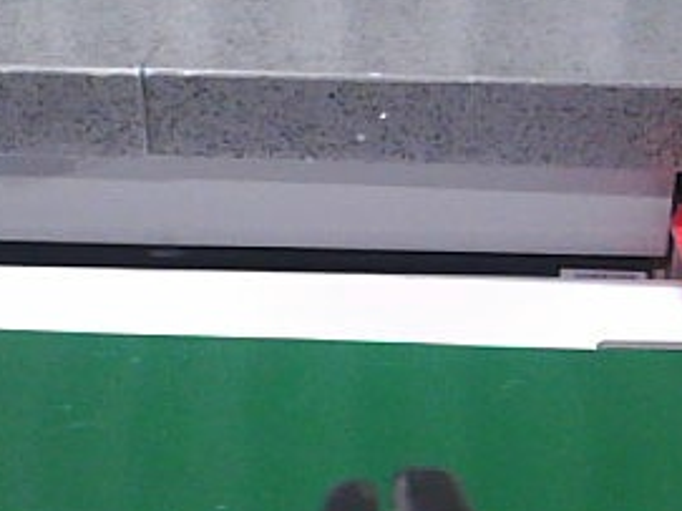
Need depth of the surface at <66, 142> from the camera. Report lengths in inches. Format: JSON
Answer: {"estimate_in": 20.5}
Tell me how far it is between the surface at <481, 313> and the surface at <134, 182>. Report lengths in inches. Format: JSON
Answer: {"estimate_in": 6.3}
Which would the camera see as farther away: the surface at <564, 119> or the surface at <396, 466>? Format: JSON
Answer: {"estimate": "surface at <564, 119>"}
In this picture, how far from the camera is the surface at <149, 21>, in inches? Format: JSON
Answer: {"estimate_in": 22.3}
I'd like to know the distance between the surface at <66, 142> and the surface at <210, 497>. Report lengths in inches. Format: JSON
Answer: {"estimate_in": 10.2}
